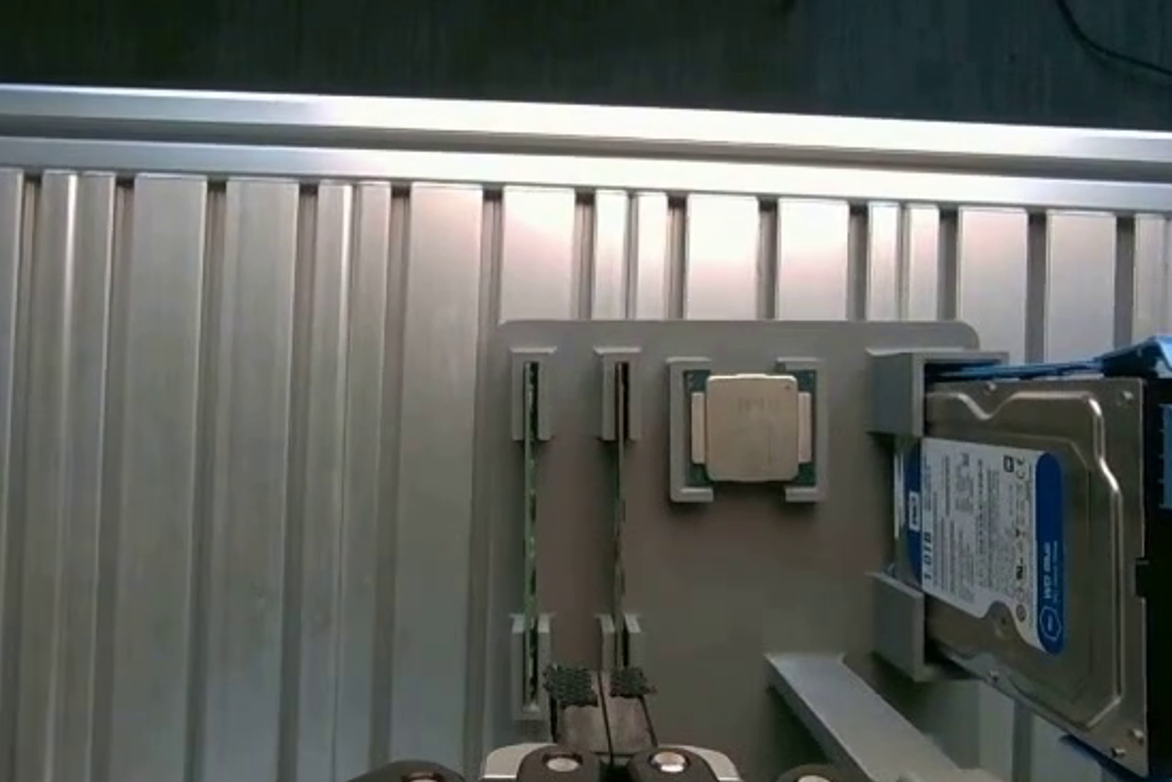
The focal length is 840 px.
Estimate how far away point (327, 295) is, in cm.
36.1
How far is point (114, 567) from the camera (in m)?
0.355
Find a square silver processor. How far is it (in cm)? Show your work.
Pixel: (750, 407)
Opposite edges: (751, 374), (751, 481)
Apparent size = 481 − 374 = 107 px
True size ≈ 4.3 cm
Distance = focal length × true size ÷ apparent size = 840 × 4.3 ÷ 107 = 33.8 cm
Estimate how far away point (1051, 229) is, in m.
0.368
